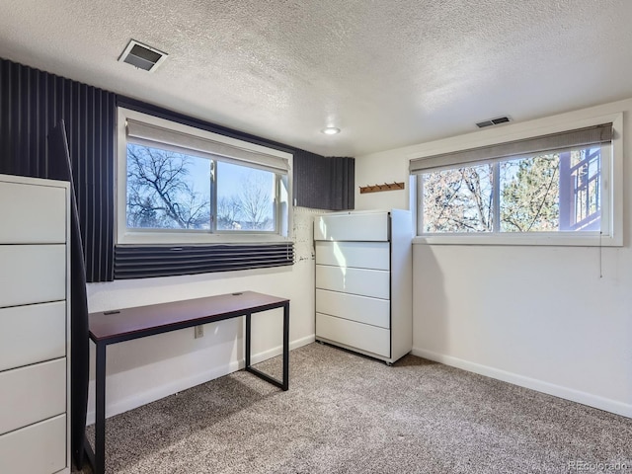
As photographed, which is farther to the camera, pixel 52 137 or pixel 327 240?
pixel 327 240

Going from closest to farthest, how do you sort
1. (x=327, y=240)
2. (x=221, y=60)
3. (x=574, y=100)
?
(x=221, y=60)
(x=574, y=100)
(x=327, y=240)

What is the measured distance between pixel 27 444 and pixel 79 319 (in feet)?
1.85

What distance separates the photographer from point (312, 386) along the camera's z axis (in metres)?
2.58

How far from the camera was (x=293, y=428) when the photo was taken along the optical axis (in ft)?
6.65

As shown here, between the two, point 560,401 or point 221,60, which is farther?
point 560,401

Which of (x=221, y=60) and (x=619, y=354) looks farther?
(x=619, y=354)

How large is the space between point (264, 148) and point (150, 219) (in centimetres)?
124

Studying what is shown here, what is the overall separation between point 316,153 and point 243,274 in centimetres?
162

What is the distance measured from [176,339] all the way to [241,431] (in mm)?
902

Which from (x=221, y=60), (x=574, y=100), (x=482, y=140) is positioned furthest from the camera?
(x=482, y=140)

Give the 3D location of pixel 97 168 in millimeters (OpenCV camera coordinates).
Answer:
(-1420, -446, 2059)

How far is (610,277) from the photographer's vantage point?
2.28 meters

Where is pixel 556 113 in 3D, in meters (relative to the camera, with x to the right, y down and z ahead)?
(1.86, -0.96, 2.45)

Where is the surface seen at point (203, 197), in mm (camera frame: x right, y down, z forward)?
(-975, -339, 2758)

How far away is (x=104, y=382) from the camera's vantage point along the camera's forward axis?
1.59m

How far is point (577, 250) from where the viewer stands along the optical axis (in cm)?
240

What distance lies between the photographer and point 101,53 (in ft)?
5.51

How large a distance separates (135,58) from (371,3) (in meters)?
1.28

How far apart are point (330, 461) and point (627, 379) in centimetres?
216

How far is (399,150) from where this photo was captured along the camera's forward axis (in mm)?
3408

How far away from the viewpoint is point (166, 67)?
1818mm

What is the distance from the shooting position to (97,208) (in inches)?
80.8
